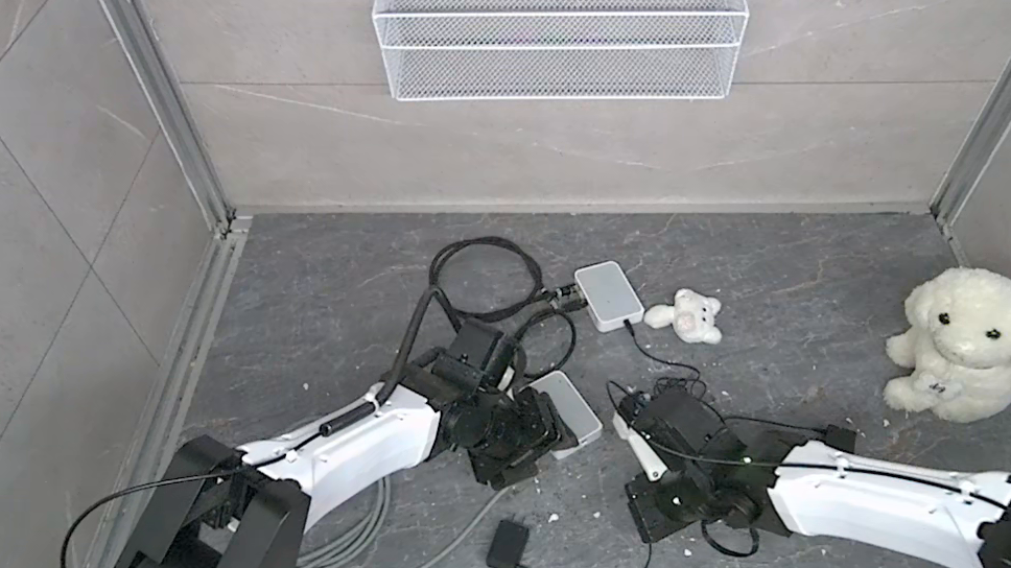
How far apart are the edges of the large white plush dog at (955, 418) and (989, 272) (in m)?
0.216
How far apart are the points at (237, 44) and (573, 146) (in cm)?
49.8
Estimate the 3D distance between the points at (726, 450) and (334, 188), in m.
0.805
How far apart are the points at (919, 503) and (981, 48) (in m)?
0.792
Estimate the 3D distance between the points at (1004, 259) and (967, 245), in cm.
10.7
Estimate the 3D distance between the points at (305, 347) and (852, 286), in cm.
80.9
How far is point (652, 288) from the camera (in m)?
1.137
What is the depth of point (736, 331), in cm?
108.4
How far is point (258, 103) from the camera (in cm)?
111.6
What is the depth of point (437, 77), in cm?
98.8
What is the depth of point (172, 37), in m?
1.038
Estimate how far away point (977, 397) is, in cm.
95.1
